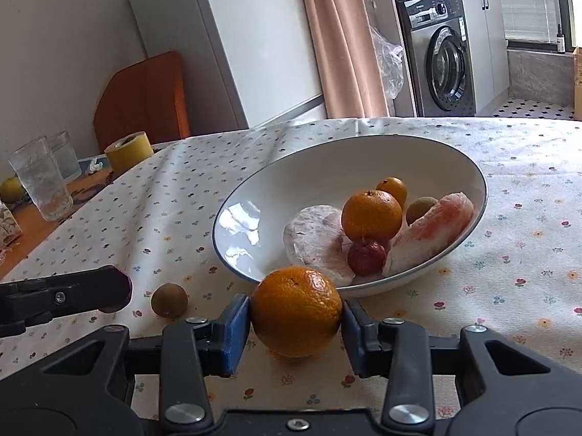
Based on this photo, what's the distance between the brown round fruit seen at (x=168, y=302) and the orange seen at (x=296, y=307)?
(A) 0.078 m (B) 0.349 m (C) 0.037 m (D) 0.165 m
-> (D)
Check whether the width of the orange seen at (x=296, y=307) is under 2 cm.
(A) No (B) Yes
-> (A)
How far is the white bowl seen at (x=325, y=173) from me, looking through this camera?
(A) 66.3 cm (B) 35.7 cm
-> (B)
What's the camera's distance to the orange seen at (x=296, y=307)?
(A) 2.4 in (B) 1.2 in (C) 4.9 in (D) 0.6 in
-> (C)
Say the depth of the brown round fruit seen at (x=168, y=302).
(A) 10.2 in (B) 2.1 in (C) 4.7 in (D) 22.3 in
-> (A)
